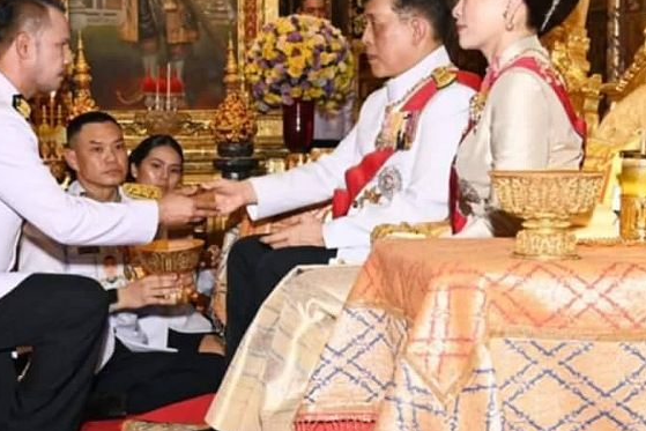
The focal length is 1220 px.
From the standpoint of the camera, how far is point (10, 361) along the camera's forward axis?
3.64 m

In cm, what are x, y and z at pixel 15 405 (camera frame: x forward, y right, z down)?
(359, -92, 57)

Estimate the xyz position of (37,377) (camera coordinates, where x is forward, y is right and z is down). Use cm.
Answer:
(355, -85, 48)

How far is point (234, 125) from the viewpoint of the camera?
6.35 metres

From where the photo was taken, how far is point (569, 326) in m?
2.09

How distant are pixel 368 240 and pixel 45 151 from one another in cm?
404

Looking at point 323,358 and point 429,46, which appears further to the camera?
point 429,46

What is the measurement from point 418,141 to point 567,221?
4.01ft

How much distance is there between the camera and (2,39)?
3655 mm

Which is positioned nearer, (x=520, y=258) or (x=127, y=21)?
(x=520, y=258)

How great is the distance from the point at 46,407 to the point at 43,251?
1005mm

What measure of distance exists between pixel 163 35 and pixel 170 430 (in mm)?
4964

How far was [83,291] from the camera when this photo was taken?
355 cm

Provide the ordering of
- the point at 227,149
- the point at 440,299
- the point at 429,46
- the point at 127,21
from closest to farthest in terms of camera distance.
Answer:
the point at 440,299 → the point at 429,46 → the point at 227,149 → the point at 127,21

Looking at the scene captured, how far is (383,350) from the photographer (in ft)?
7.72

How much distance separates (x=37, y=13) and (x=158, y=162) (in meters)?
1.46

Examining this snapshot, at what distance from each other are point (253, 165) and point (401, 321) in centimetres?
423

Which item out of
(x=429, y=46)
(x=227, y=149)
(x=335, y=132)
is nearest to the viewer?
(x=429, y=46)

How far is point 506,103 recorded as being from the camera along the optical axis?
271cm

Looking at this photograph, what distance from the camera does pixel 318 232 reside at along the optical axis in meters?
3.44

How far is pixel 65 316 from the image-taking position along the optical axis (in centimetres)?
352

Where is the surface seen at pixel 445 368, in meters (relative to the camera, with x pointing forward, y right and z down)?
(2.06, 0.20, 0.25)

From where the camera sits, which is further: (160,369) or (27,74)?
(160,369)
